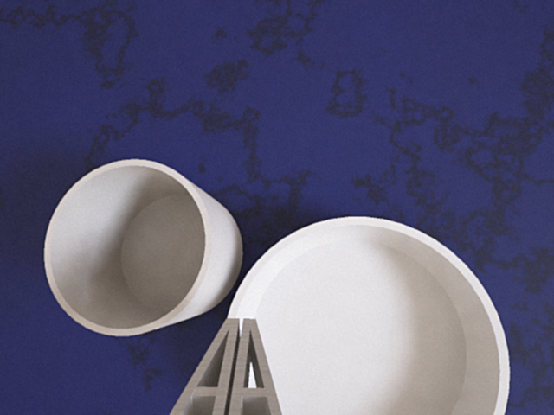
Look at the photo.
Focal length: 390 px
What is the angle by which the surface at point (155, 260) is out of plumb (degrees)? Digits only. 90
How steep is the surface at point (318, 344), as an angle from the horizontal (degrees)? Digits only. 0
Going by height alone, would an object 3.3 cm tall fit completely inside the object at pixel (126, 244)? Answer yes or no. Yes.
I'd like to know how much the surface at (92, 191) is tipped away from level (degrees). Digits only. 90
